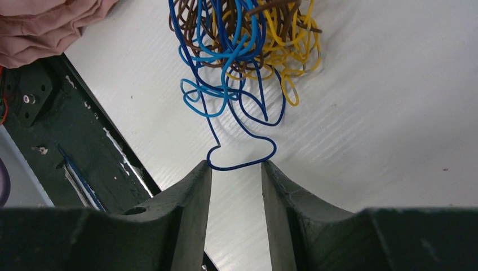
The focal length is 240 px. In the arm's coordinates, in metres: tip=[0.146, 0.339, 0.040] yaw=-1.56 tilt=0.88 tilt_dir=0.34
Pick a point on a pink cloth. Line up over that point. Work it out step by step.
Pink cloth: at (40, 27)
Spot straight below the gripper: (251, 156)
Offset right in the picture ≈ -0.203 m
Offset up in the picture ≈ 0.112 m
Picture right, in the arm's axes = (cos(yaw), sin(yaw)) = (cos(-1.56), sin(-1.56)) = (0.011, -1.000)
Picture up, in the arm's axes = (-sin(yaw), cos(yaw)) = (1.000, 0.011)
Move = offset right * picture right + offset up * picture up = -0.203 * (0.011, -1.000) + 0.112 * (1.000, 0.011) = (0.110, 0.204) m
Goal = tip + move = (0.146, 0.339) + (0.110, 0.204) = (0.256, 0.543) m
Distance to move = sqrt(0.110^2 + 0.204^2) = 0.232 m
Already lined up (within 0.02 m)? 0.232 >= 0.02, so no
